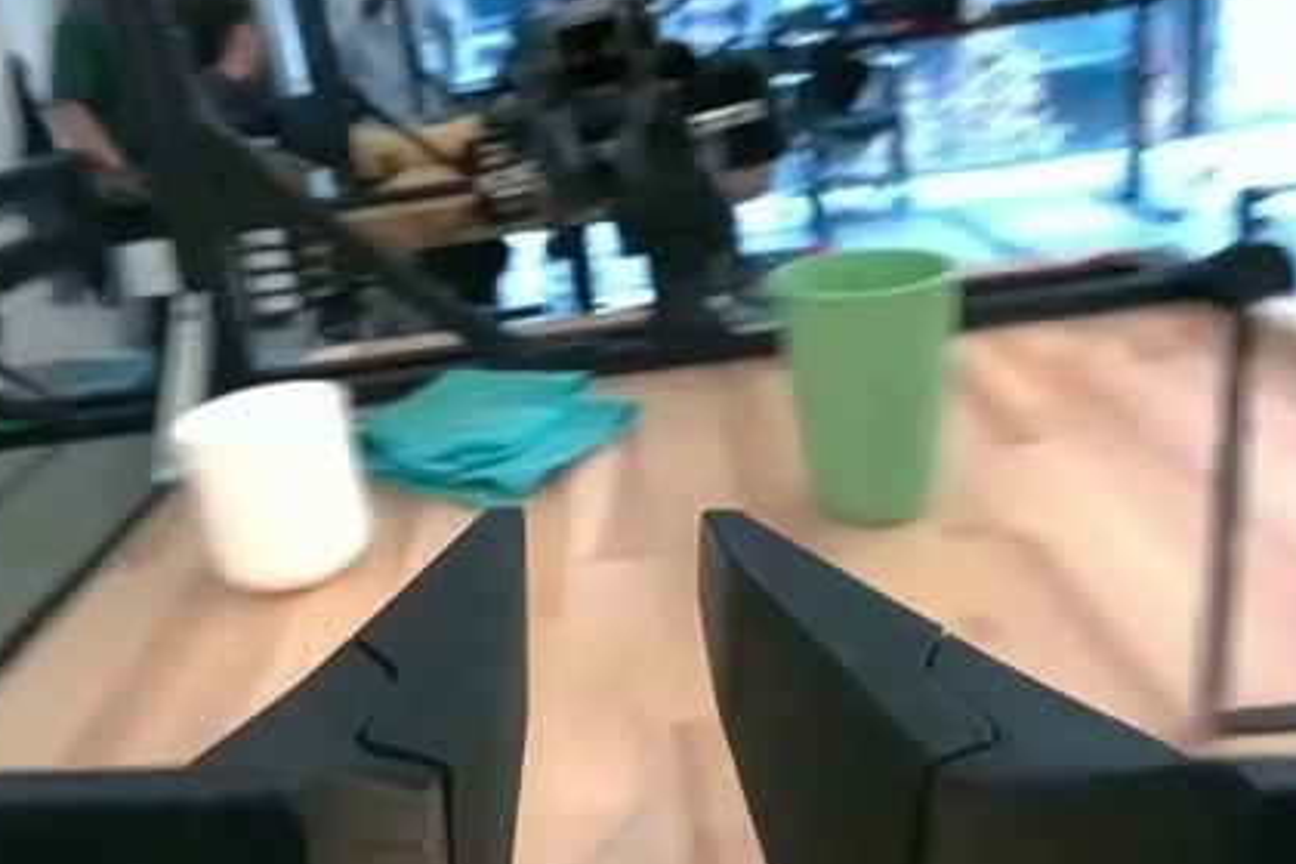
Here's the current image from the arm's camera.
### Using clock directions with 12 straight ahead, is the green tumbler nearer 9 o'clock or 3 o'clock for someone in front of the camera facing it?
9 o'clock.

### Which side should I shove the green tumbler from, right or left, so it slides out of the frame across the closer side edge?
Left.

